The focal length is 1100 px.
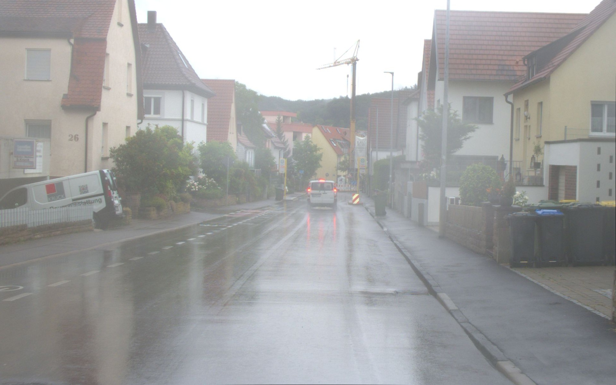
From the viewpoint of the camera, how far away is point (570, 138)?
40567 mm

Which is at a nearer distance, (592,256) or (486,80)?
(592,256)

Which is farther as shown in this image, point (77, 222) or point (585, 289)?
point (77, 222)

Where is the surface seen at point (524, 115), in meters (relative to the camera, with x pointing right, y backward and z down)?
(9.87, -49.69, -3.30)

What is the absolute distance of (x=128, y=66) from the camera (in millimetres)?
46593

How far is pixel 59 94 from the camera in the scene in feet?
139

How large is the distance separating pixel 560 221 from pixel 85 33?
28.1 m

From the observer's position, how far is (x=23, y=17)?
43.4 m

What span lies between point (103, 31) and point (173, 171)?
6118 millimetres

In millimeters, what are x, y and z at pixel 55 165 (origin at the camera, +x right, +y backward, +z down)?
(-8514, -37274, -780)

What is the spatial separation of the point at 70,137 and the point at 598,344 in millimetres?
34769

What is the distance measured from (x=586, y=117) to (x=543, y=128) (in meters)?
3.63

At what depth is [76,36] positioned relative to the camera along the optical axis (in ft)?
139

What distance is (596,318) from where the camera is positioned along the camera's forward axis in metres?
11.6

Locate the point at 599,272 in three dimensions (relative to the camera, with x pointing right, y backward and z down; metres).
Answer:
(4.68, -17.55, 1.32)

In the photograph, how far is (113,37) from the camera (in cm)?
4304

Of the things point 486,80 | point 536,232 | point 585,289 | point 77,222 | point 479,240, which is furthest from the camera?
point 486,80

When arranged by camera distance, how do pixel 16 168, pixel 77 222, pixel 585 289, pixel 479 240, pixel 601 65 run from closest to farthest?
1. pixel 585 289
2. pixel 479 240
3. pixel 77 222
4. pixel 16 168
5. pixel 601 65

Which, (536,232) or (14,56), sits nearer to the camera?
(536,232)

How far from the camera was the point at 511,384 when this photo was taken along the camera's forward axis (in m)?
8.41

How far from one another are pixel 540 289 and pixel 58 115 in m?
30.8

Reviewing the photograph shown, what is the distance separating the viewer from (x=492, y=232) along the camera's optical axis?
22116mm

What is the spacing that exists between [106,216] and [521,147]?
2200 centimetres
